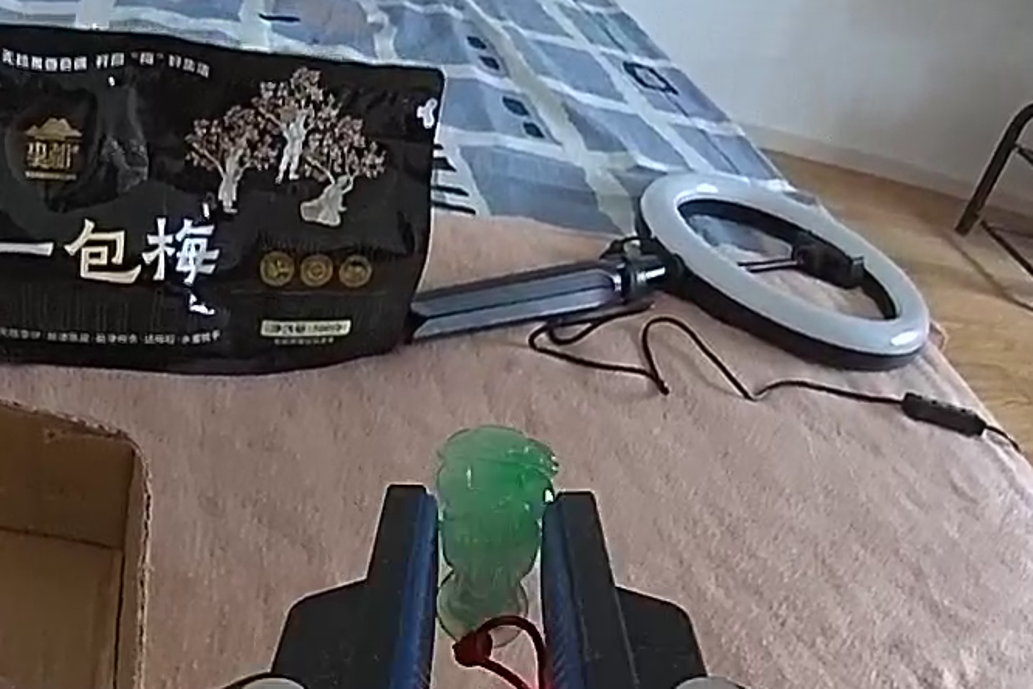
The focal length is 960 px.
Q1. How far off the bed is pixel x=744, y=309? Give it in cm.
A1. 2cm.

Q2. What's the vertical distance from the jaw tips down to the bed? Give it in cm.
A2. 21cm.

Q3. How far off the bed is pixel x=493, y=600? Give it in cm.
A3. 21cm.

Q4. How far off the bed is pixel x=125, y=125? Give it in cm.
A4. 11cm.

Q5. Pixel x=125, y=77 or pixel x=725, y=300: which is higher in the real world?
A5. Pixel x=125, y=77.

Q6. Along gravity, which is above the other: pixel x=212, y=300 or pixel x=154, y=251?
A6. Pixel x=154, y=251.

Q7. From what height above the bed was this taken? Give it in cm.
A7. 30cm.

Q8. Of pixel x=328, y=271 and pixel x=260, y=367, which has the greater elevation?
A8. Pixel x=328, y=271.

